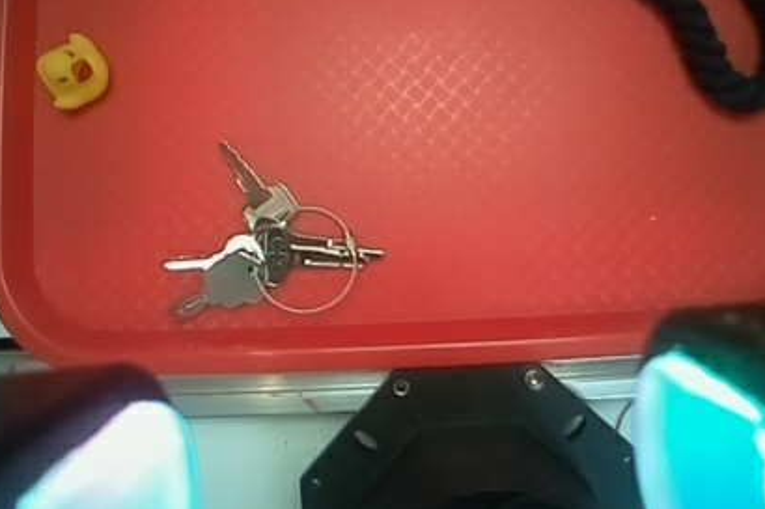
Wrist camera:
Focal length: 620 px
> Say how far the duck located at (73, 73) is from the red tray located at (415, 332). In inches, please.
7.8 in
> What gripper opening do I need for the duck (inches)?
1.2 in
